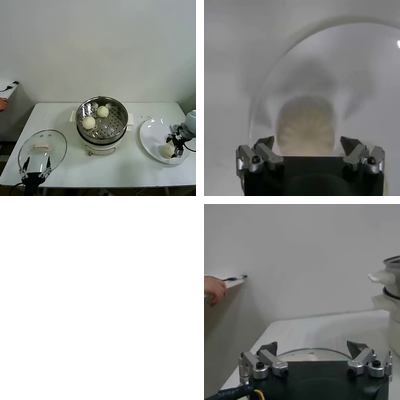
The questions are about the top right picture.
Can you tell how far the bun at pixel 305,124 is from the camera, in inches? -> Estimated at 10.2 in.
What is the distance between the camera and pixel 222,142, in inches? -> Somewhere near 10.2 in.
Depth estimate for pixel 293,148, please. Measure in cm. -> Estimated at 26.9 cm.
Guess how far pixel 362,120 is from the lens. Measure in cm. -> The depth is 26.6 cm.
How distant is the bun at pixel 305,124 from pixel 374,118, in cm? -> 10.6 cm
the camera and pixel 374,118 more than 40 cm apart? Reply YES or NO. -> NO
